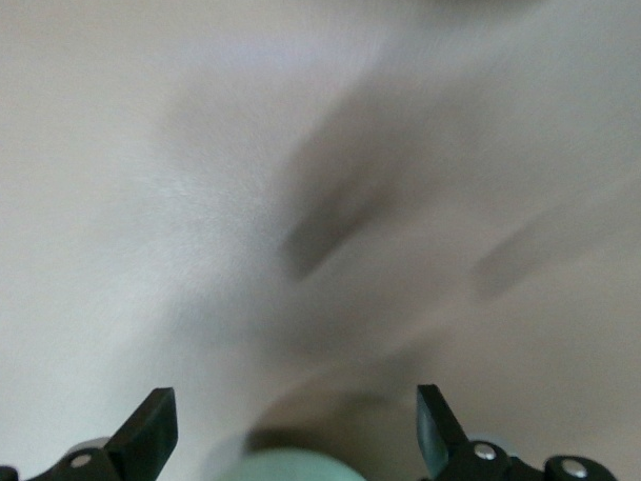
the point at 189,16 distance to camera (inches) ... 5.9
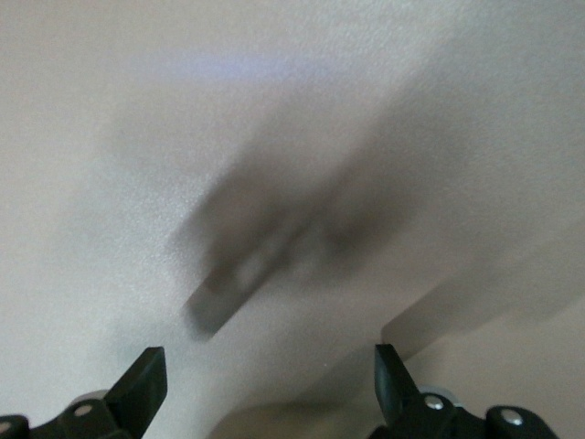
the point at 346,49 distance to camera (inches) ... 4.3
